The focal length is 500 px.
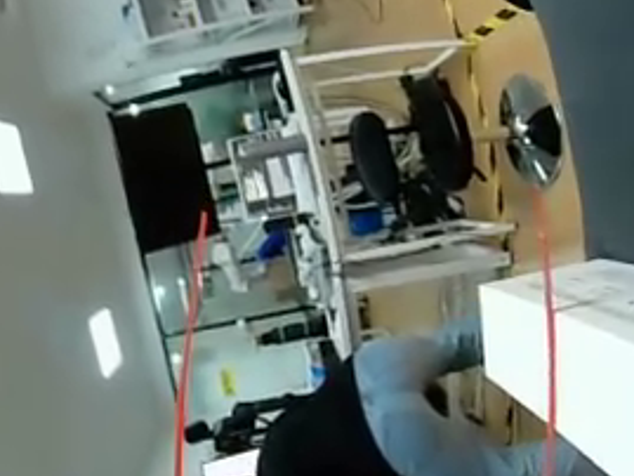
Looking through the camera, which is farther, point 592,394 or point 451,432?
point 451,432

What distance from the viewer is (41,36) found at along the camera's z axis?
159.82 inches

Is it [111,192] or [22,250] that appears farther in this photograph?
[111,192]

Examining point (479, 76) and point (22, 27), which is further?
point (22, 27)

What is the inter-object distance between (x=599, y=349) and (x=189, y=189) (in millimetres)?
2022

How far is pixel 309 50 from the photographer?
4658mm

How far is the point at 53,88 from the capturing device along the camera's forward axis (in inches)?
167.86

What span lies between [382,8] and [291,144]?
4.645 ft

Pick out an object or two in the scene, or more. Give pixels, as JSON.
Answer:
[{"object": "tape", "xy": [180, 448]}]

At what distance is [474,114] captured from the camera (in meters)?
1.979

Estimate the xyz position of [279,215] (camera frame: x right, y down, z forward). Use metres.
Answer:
(-0.152, -0.091, 2.046)

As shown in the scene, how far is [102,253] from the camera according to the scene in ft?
15.608

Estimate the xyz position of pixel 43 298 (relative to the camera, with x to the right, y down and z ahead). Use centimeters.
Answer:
(-199.2, 39.7, 323.6)

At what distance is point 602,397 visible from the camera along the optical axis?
184 millimetres

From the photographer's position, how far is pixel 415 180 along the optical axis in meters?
2.717

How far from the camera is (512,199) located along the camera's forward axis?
1836mm

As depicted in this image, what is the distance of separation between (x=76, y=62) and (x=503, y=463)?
184.49 inches

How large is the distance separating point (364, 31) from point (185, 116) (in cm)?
155.9
